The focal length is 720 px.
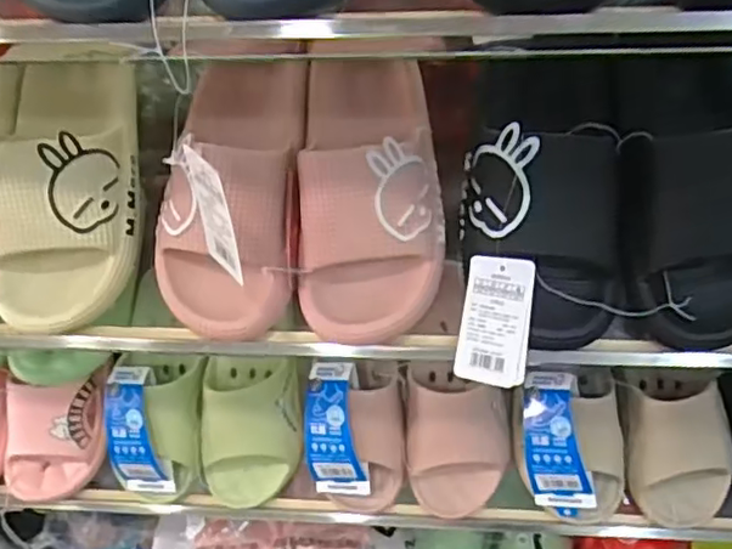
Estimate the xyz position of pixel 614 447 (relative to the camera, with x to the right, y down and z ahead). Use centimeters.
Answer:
(23.6, 16.5, 68.8)

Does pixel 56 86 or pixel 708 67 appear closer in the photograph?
pixel 708 67

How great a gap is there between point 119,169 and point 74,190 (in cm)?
4.3

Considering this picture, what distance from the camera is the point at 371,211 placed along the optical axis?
0.518 meters

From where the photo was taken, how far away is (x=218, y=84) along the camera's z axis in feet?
1.958

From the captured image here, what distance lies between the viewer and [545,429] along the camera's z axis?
26.89 inches

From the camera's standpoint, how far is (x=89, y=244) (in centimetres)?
55.8

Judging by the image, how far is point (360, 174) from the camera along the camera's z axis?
51.3 centimetres

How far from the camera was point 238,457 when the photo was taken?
0.739 meters

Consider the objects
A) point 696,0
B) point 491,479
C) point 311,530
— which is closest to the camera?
point 696,0

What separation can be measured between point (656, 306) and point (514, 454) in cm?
26.8

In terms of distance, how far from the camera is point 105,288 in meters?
0.575

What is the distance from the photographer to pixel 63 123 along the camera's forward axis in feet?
2.001

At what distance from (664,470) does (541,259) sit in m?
0.270

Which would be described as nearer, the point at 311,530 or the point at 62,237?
the point at 62,237

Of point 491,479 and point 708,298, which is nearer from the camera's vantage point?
point 708,298

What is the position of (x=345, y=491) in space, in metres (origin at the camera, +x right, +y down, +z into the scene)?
(-0.020, 0.216, 0.720)

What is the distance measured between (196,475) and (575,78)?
53.1cm

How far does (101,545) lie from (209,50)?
66.8 cm

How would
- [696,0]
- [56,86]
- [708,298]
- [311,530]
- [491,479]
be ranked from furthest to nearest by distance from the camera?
[311,530] → [491,479] → [56,86] → [708,298] → [696,0]

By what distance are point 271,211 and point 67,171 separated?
0.520 feet

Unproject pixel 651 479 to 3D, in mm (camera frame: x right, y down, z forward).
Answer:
(267, 192, 678)

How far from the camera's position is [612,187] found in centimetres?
52.5
